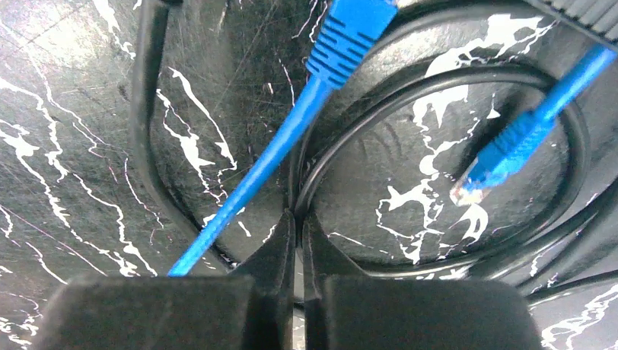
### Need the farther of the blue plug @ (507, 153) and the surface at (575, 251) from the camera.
the surface at (575, 251)

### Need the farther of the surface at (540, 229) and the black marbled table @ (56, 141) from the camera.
the surface at (540, 229)

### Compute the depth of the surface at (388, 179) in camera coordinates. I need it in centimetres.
roughly 13 centimetres

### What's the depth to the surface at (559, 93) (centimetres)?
roughly 10 centimetres

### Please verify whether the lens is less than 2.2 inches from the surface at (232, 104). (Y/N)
N

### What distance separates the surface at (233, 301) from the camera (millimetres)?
roughly 32 millimetres

